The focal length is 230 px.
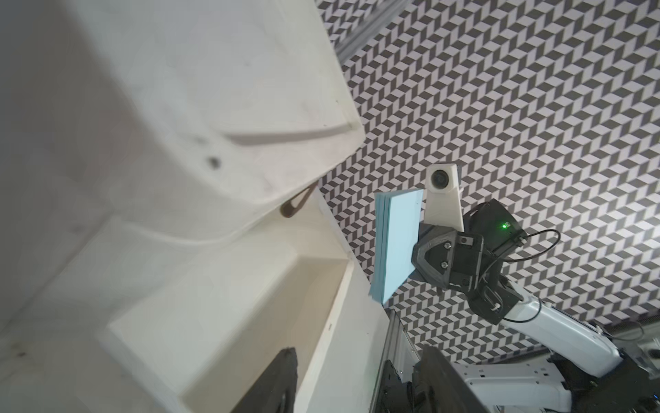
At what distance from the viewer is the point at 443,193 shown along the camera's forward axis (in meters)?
0.286

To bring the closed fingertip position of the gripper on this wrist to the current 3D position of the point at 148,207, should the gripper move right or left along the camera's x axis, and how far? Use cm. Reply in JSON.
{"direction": "left", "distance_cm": 4.5}

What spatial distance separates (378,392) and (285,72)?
1.839 feet

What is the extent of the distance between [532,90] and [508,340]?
2.144 ft

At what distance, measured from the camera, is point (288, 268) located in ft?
1.077

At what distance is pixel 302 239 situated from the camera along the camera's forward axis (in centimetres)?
34.2

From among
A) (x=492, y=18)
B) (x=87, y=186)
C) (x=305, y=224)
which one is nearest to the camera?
(x=87, y=186)

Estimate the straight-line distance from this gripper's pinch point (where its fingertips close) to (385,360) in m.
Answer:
0.578

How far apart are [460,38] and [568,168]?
1.365 feet

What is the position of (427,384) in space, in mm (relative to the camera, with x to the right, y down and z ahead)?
(28, 55, 82)

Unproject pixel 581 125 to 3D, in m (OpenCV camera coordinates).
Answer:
(0.568, -0.218, 0.562)

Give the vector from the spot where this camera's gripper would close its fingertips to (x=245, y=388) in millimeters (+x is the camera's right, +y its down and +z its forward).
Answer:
(-91, 89, 108)

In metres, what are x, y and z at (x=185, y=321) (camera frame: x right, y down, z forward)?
(-0.133, 0.078, 0.189)

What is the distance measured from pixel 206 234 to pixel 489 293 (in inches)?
14.40

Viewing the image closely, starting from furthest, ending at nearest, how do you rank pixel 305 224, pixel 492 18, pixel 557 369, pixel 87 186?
1. pixel 492 18
2. pixel 557 369
3. pixel 305 224
4. pixel 87 186

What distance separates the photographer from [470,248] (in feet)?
0.902

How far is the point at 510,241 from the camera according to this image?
32.3cm

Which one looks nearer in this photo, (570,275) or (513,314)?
(513,314)

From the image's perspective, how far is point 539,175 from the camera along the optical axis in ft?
1.994

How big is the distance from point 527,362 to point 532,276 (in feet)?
1.023

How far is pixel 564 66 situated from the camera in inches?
21.65

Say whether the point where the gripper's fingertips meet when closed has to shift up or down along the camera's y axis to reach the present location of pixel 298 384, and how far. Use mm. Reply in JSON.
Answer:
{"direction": "down", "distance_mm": 70}

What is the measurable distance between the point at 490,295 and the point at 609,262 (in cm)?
55.5

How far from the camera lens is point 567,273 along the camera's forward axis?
2.066 feet

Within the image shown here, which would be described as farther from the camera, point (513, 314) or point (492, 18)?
point (492, 18)

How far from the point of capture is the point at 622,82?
526 millimetres
